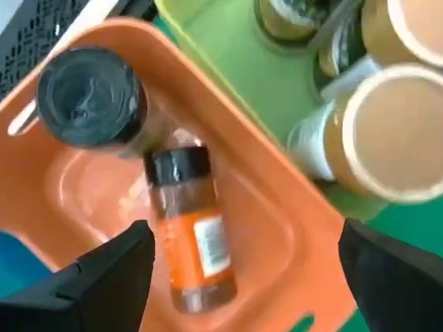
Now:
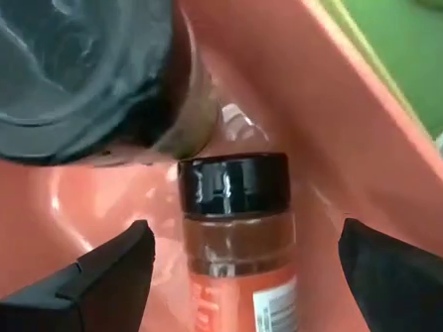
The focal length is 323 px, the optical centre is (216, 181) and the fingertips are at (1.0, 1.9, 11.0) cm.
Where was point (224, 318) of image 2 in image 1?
[179, 242]
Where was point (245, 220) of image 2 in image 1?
[185, 183]
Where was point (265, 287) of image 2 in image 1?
[200, 221]
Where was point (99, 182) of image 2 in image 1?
[93, 170]
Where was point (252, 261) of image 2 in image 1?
[191, 206]
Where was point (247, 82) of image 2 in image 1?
[183, 107]
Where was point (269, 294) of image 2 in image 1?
[203, 224]
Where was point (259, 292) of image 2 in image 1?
[197, 224]
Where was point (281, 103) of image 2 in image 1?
[201, 118]
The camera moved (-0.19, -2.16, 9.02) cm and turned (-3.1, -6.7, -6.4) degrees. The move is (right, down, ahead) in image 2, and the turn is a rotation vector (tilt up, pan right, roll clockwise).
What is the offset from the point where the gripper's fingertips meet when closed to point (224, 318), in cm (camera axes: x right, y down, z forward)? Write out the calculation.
Match in image 1: (179, 242)
Lens distortion: small
Without the rotation = (179, 242) rotated by (3.1, 6.7, 6.4) degrees = (212, 221)
Parallax in y = 221 - 318 = -97 px
Pixels from centre = 221 - 181 = 40 px
Depth = (focal length * move down - pixels from centre * move ahead) / parallax = (323 * (-2.16) - 40 * 9.02) / (-97) = (-697.68 - 360.8) / (-97) = -1058.48 / (-97) = 10.9 cm
Right of the camera = (x - centre x) * depth / focal length = (224 - 216) * 10.9 / 323 = 0.3 cm
Down from the camera = (y - centre y) * depth / focal length = (318 - 181) * 10.9 / 323 = 4.6 cm
Offset = (right, down, depth) - fingertips = (0.3, 4.6, 10.9) - (1.0, 1.9, 11.0) = (-0.7, 2.7, -0.1) cm
Would the fingertips close on that exact spot? no
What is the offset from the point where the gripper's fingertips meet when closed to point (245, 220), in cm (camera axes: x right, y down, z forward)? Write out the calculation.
Match in image 1: (185, 183)
Lens distortion: small
Without the rotation = (185, 183) rotated by (3.1, 6.7, 6.4) degrees = (224, 164)
Parallax in y = 164 - 220 = -56 px
Pixels from centre = 164 - 181 = -17 px
Depth = (focal length * move down - pixels from centre * move ahead) / parallax = (323 * (-2.16) - (-17) * 9.02) / (-56) = (-697.68 - (-153.34)) / (-56) = -544.34 / (-56) = 9.7 cm
Right of the camera = (x - centre x) * depth / focal length = (245 - 216) * 9.7 / 323 = 0.9 cm
Down from the camera = (y - centre y) * depth / focal length = (220 - 181) * 9.7 / 323 = 1.2 cm
Offset = (right, down, depth) - fingertips = (0.9, 1.2, 9.7) - (1.0, 1.9, 11.0) = (-0.1, -0.7, -1.3) cm
Would the fingertips close on that exact spot? maybe
